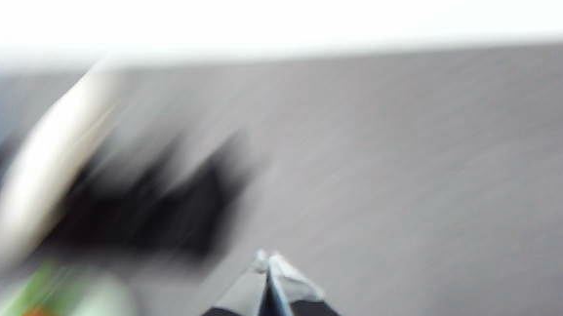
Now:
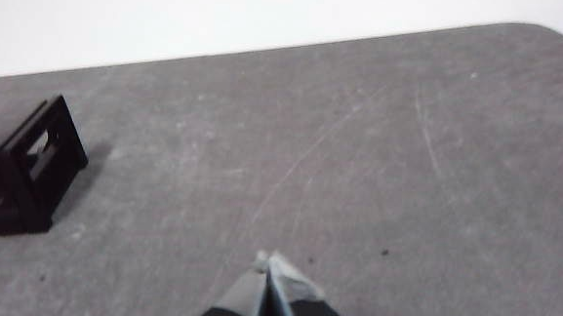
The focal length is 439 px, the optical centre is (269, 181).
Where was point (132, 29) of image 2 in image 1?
[271, 27]
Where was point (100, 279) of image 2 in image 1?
out of view
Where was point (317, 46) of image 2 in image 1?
[455, 50]
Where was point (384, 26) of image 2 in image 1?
[534, 34]
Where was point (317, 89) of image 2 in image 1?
[452, 121]
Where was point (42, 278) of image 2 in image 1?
hidden
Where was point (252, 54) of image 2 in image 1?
[385, 55]
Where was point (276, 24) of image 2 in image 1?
[415, 27]
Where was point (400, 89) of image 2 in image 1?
[542, 134]
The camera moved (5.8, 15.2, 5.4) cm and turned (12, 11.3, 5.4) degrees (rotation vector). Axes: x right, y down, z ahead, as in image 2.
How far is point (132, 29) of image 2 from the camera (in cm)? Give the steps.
Match in image 1: (271, 27)
Lens distortion: small
Corrected for the turn = (271, 27) rotated by (-12, -11.3, -5.4) degrees = (175, 127)
Parallax in y = 127 - 29 = 98 px
Pixels from centre = 127 - 181 = -54 px
Depth = (focal length * move down - pixels from centre * move ahead) / parallax = (439 * 15.2 - (-54) * 5.4) / 98 = (6672.8 - (-291.6)) / 98 = 6964.4 / 98 = 71.1 cm
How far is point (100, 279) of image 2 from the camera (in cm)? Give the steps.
Match in image 1: out of view, so can't triangulate
Depth: about 31.7 cm
